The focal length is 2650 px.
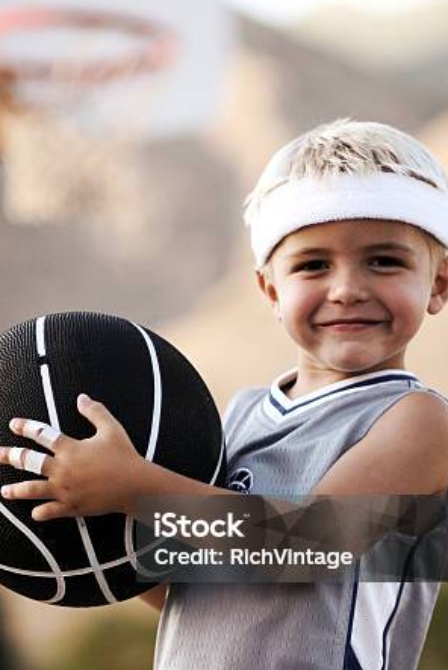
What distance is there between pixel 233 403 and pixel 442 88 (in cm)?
1355

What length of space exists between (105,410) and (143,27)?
10472mm

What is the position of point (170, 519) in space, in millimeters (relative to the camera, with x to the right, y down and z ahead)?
(-55, 189, 2704)

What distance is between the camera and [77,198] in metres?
14.4

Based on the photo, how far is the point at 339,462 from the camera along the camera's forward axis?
2712 mm

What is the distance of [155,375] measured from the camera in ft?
9.16

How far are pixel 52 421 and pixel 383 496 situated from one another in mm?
350

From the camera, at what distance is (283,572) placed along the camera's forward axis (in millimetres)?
2722

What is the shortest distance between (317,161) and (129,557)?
20.0 inches

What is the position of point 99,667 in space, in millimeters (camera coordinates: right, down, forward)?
(-732, 1951, 15492)

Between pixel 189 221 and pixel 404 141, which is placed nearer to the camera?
pixel 404 141

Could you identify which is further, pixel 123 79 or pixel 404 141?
pixel 123 79

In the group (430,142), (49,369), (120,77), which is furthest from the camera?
(430,142)

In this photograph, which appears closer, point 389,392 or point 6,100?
point 389,392

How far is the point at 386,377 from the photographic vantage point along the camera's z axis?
2899 mm

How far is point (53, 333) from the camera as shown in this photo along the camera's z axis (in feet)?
9.27

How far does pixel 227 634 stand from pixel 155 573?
11 centimetres

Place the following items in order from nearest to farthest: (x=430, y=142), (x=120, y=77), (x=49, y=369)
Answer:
(x=49, y=369)
(x=120, y=77)
(x=430, y=142)

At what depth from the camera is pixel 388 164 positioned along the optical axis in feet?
9.57

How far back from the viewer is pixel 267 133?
17245 mm

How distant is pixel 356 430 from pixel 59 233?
14.5 m

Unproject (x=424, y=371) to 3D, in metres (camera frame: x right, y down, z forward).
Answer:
(1.21, 0.22, 15.93)

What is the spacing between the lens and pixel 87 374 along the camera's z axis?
2730 mm
